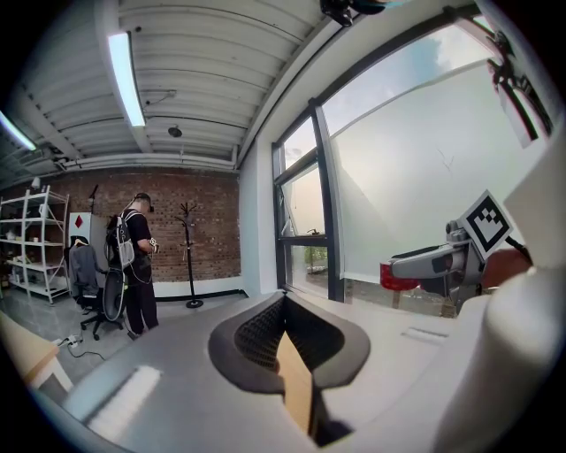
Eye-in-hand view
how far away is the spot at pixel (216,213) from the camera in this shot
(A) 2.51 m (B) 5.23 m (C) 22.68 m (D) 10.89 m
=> A
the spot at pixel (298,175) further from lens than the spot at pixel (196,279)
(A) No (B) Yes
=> A
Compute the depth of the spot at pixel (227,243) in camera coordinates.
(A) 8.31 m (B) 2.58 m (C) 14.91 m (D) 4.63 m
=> B
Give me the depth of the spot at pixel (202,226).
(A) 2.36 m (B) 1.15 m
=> A
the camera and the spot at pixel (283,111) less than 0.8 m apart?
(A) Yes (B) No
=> B
